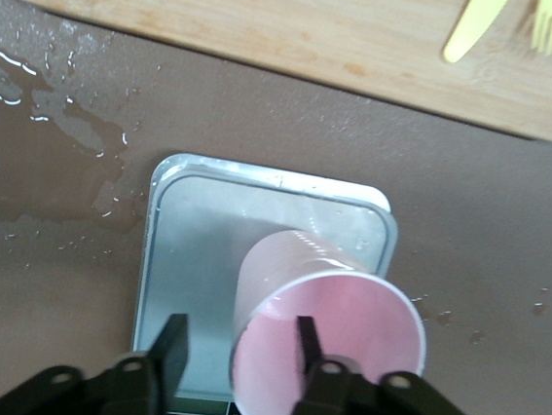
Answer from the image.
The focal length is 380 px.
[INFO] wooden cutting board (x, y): [291, 18]
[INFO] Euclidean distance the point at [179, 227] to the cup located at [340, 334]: 4 inches
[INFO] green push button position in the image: not in the image
